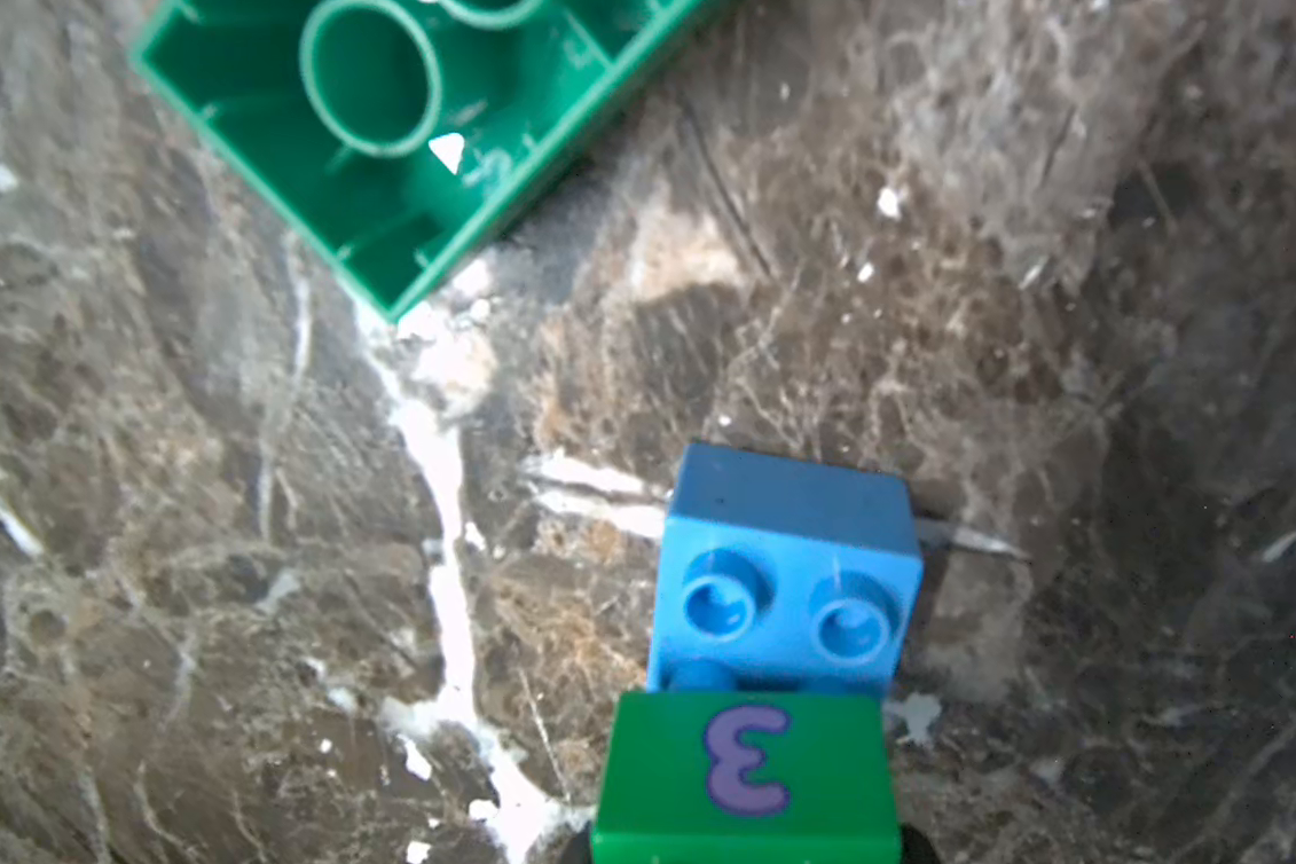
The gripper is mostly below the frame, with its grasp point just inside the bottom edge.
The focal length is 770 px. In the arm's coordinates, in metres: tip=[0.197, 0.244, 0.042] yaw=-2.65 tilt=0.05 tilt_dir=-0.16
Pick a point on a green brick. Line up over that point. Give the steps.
Green brick: at (748, 785)
Where the gripper would land: (741, 859)
Gap right in the image ≈ 0.001 m
Gap up in the image ≈ 0.020 m
Image right, in the arm's axes = (cos(yaw), sin(yaw)) = (cos(-2.65), sin(-2.65)) = (-0.882, -0.472)
Image up, in the arm's axes = (-sin(yaw), cos(yaw)) = (0.472, -0.882)
Move = gap right × image right + gap up × image up = 0.001 × (-0.882, -0.472) + 0.020 × (0.472, -0.882) = (0.009, -0.018) m
New position = tip + move = (0.197, 0.244) + (0.009, -0.018) = (0.206, 0.226) m
Length of the move = √(0.009² + (-0.018)²) = 0.02012 m
Lined up to begin with (within 0.02 m)? 0.02012 ≥ 0.02, so no
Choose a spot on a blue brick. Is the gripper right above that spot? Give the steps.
Blue brick: at (785, 570)
Where the gripper would land: (741, 859)
Gap right in the image ≈ 0.004 m
Gap up in the image ≈ 0.032 m
Image right, in the arm's axes = (cos(yaw), sin(yaw)) = (cos(-2.65), sin(-2.65)) = (-0.882, -0.472)
Image up, in the arm's axes = (-sin(yaw), cos(yaw)) = (0.472, -0.882)
Move = gap right × image right + gap up × image up = 0.004 × (-0.882, -0.472) + 0.032 × (0.472, -0.882) = (0.012, -0.030) m
New position = tip + move = (0.197, 0.244) + (0.012, -0.030) = (0.209, 0.214) m
Length of the move = √(0.012² + (-0.030)²) = 0.032 m
Lined up (within 0.02 m)? 0.032 ≥ 0.02, so no
